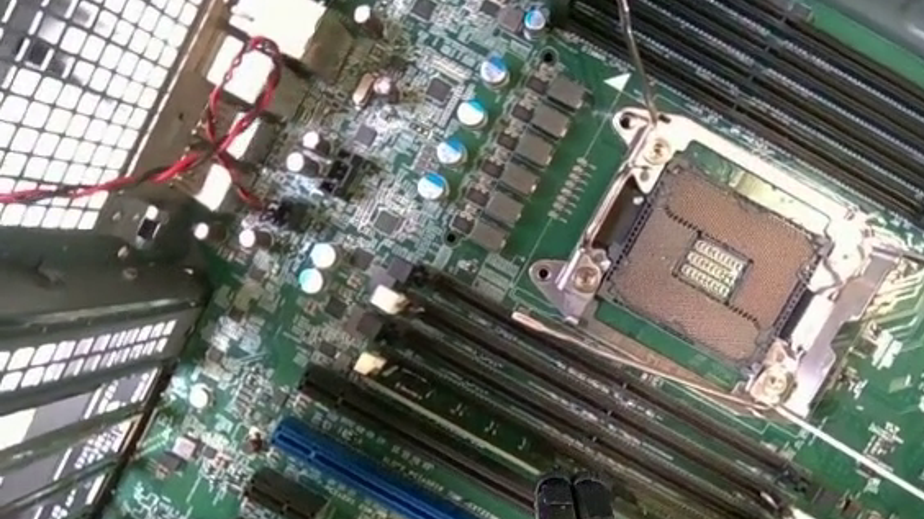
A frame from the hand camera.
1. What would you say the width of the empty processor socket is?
about 5.8 cm
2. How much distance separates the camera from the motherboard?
about 21.0 cm
